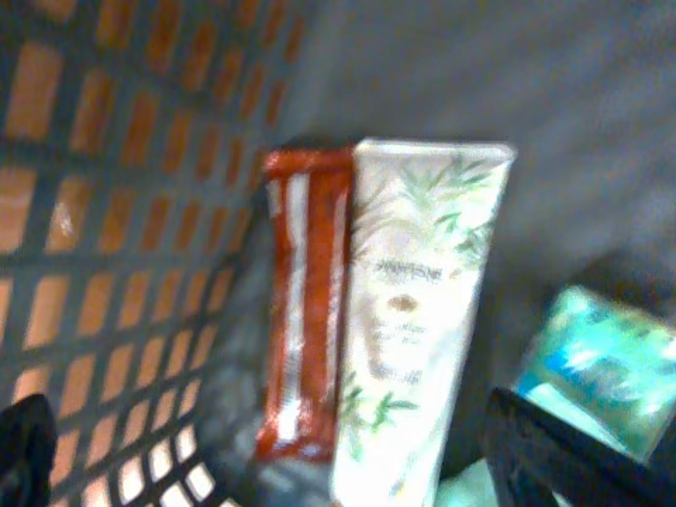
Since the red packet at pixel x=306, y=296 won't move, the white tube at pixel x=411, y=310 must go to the left in the image to meet it.
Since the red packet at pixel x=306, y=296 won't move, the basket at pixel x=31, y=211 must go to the right in the image to meet it.
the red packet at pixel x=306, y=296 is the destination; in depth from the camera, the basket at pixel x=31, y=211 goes farther
